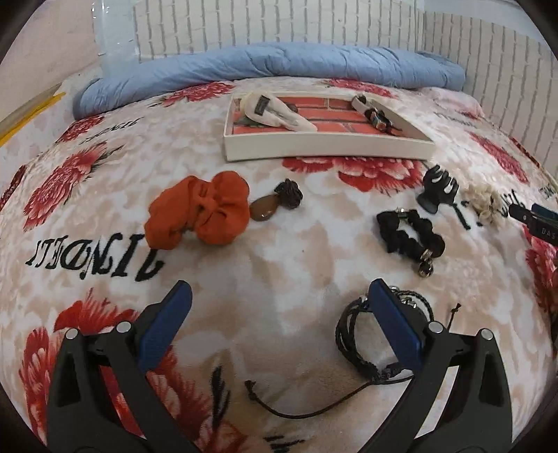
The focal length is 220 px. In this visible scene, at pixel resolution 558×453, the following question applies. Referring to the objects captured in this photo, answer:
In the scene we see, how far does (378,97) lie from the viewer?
0.51m

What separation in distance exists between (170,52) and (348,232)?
135.0cm

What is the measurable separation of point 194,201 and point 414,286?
0.598ft

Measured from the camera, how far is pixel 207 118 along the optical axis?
0.38 m

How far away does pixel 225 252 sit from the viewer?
0.558ft

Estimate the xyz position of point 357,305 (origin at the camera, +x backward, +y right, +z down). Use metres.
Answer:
(-0.124, 0.050, 0.054)

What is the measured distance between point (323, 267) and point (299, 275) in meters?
0.02

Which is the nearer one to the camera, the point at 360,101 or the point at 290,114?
the point at 290,114

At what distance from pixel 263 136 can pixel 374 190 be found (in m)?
0.14

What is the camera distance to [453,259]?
0.16 m

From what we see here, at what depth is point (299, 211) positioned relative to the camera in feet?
0.68

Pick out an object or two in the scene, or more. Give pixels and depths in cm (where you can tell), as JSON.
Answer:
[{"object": "brown pendant", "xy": [265, 209], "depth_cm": 20.0}, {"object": "cream hair clip", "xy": [276, 112], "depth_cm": 31.6}, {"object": "multicoloured bracelet", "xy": [375, 118]}, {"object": "rolled blue duvet", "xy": [272, 66], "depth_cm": 68.0}, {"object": "bed blanket", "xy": [279, 251], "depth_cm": 17.4}]

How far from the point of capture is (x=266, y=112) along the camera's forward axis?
1.028 ft

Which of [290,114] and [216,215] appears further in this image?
[290,114]

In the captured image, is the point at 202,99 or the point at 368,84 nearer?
the point at 202,99

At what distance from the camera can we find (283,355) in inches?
4.45

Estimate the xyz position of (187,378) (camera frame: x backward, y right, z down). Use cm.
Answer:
(-9.8, -5.6, 9.7)

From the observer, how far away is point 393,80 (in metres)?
0.71
